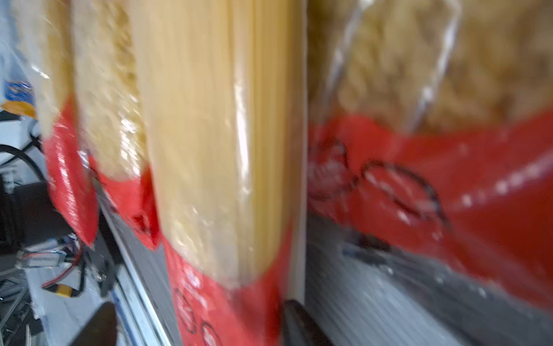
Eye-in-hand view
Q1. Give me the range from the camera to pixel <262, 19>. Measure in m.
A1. Along the camera's viewing axis, pixel <262, 19> is 0.068 m out.

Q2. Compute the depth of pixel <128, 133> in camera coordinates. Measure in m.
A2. The distance from the camera to pixel <128, 133> comes out to 0.140 m.

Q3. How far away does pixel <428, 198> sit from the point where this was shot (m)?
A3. The distance from the camera to pixel <428, 198> is 0.080 m.

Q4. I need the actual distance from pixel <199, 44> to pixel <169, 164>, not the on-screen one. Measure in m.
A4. distance from pixel <199, 44> to pixel <169, 164> is roughly 0.043 m

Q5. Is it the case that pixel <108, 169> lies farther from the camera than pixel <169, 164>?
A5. Yes.

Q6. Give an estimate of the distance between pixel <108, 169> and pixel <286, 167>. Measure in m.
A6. distance from pixel <108, 169> to pixel <286, 167> is roughly 0.126 m

